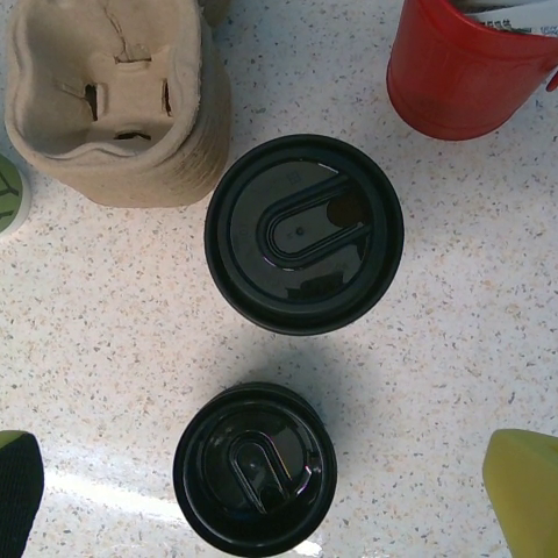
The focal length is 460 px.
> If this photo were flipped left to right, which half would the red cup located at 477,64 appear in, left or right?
Left
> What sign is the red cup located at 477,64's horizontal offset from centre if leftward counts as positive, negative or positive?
Negative
